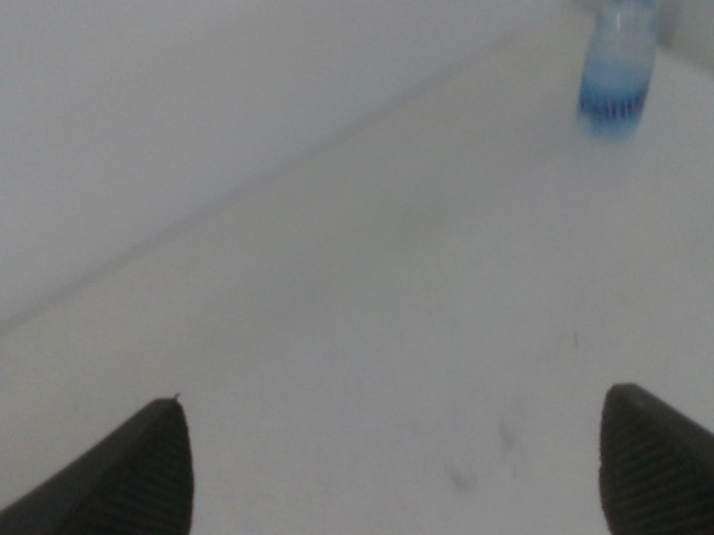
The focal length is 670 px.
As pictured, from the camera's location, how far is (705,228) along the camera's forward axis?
23.65 inches

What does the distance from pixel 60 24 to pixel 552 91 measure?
1.673 ft

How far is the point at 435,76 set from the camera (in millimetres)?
790

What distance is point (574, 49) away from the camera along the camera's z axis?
804mm

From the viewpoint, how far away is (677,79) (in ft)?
2.406

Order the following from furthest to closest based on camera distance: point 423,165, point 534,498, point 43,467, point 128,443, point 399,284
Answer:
point 423,165, point 399,284, point 43,467, point 534,498, point 128,443

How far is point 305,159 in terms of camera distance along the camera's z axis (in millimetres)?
745

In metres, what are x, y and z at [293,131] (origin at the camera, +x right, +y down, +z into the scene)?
(-0.066, -0.143, 0.708)

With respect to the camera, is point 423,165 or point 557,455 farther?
point 423,165

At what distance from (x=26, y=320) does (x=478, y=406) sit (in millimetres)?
426

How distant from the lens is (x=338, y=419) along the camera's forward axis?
0.537 m

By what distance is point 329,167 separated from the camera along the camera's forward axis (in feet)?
2.414

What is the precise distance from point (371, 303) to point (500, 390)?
0.143 m

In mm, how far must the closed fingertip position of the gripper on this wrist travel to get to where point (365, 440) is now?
415

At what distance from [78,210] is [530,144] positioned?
0.451 metres

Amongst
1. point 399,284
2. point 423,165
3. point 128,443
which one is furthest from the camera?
point 423,165

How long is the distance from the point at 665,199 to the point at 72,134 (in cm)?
53.1

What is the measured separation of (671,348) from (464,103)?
37.4 centimetres

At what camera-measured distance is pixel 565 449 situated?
49.3 centimetres

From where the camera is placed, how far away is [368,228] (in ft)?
2.204

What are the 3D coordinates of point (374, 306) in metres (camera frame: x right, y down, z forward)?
(0.015, 0.036, 0.608)

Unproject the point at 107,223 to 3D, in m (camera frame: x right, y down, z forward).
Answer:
(-0.232, -0.041, 0.637)

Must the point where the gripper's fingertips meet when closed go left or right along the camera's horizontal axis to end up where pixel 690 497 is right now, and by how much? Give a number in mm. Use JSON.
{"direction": "right", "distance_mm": 37}

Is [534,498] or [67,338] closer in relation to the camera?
[534,498]

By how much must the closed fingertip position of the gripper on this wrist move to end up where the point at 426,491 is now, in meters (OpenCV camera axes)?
(0.043, 0.131, 0.369)

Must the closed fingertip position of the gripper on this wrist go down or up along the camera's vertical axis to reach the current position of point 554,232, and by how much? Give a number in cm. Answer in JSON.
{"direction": "up", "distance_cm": 6.4}

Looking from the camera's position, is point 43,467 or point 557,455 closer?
point 557,455
